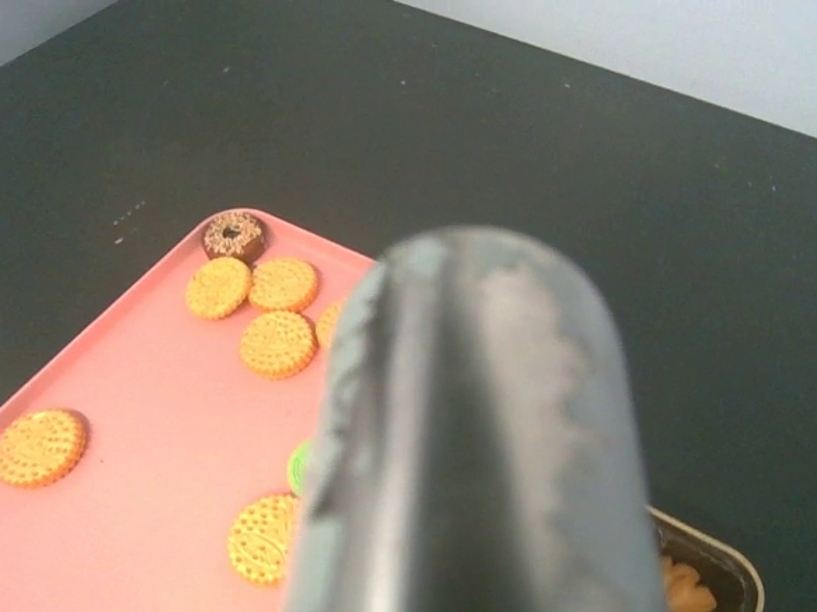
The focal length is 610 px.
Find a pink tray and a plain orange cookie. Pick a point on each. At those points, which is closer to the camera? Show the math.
Pink tray: pixel (62, 579), depth ≈ 31.6 cm
Plain orange cookie: pixel (285, 274), depth ≈ 41.9 cm
Comparison: 31.6 < 41.9
Closer to the camera: pink tray
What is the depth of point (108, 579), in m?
0.316
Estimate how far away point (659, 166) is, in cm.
50.6
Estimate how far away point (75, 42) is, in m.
0.608
